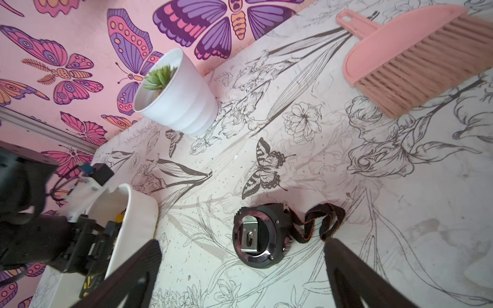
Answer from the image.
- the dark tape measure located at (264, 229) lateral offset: right 2.2 centimeters
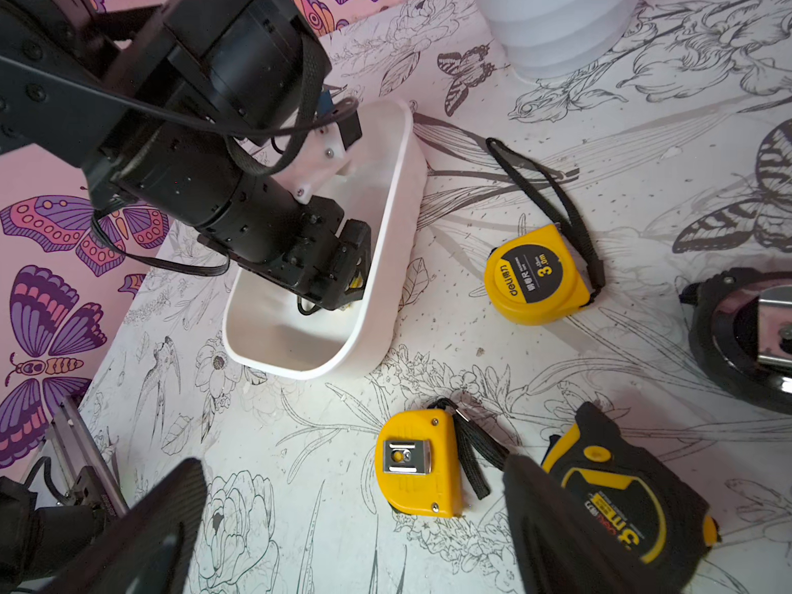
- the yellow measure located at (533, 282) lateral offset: right 11.3 centimeters
